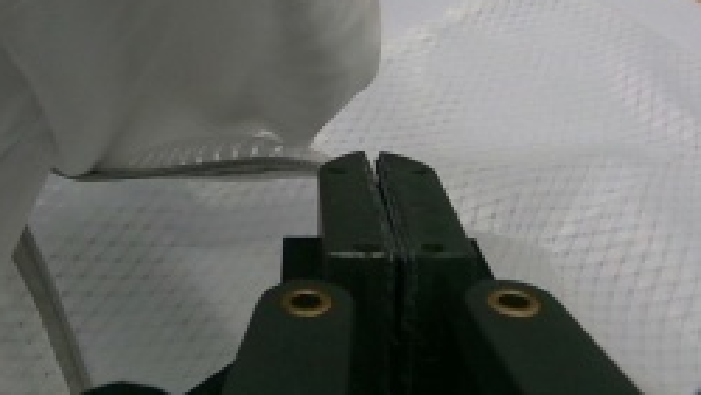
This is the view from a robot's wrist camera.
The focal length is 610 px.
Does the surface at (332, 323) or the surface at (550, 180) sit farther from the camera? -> The surface at (550, 180)
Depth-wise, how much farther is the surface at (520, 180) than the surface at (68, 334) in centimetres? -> Approx. 5 centimetres
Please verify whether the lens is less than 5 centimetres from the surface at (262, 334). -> No
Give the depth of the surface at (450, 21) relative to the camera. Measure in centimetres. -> Approx. 32 centimetres
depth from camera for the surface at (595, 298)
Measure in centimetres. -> Approx. 22 centimetres
